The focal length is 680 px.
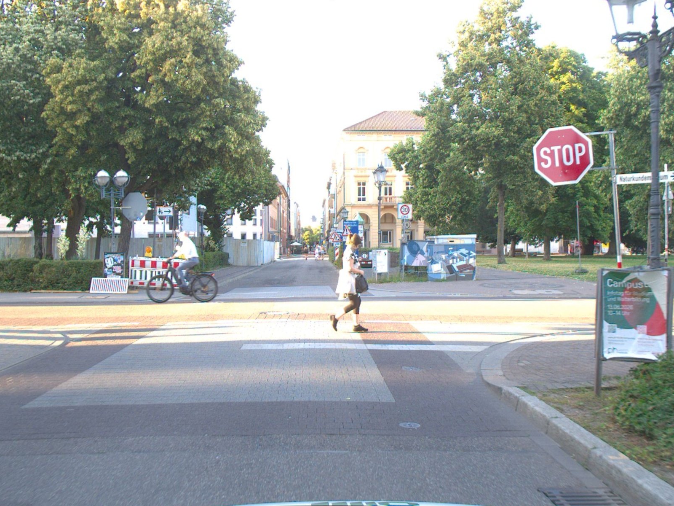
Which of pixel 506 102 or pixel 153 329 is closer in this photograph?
pixel 153 329

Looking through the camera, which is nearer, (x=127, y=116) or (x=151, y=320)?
(x=151, y=320)

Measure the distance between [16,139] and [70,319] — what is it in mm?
12975

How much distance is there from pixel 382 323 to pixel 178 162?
1500 cm

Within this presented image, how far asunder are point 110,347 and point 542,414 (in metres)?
7.12

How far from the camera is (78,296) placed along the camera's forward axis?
20907 mm

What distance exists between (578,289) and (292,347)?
14086 millimetres

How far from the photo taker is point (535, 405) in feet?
21.1

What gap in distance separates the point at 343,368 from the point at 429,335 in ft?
11.2

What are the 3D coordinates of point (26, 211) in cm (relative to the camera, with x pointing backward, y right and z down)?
(-3887, -1785, -230)

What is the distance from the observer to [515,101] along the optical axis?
35837 mm

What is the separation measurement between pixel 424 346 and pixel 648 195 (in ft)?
67.3

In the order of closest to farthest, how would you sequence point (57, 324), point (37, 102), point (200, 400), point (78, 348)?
1. point (200, 400)
2. point (78, 348)
3. point (57, 324)
4. point (37, 102)

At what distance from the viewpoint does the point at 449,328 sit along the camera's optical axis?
41.3ft

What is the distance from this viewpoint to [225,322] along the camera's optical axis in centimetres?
1338

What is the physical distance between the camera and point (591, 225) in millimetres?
45894

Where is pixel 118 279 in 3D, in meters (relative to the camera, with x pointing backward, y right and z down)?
(-22.08, -7.12, 0.82)

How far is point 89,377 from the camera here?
829 cm

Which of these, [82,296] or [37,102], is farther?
[37,102]

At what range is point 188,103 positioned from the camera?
2677 centimetres

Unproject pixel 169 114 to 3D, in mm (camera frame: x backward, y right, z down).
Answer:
(-25112, -6224, -4885)

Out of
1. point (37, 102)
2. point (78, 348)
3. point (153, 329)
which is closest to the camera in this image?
point (78, 348)

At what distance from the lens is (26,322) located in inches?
563
